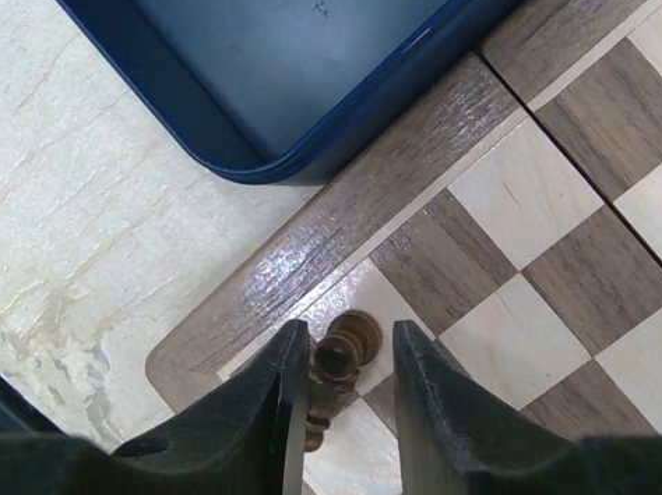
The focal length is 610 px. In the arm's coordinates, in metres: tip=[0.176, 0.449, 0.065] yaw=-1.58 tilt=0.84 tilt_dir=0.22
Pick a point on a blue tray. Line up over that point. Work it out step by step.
Blue tray: pixel (277, 31)
Where the gripper would land: (372, 316)
Error right in the image ≈ -0.036 m
Error up in the image ≈ 0.088 m
Image right, in the arm's axes = (cos(yaw), sin(yaw)) = (cos(-1.58), sin(-1.58)) = (-0.009, -1.000)
Image up, in the arm's axes = (-sin(yaw), cos(yaw)) = (1.000, -0.009)
Move = error right × image right + error up × image up = -0.036 × (-0.009, -1.000) + 0.088 × (1.000, -0.009) = (0.088, 0.035) m
New position = tip + move = (0.176, 0.449) + (0.088, 0.035) = (0.264, 0.484) m
Distance to move = √(0.088² + 0.035²) = 0.095 m
Already lined up (within 0.02 m)? 0.095 ≥ 0.02, so no
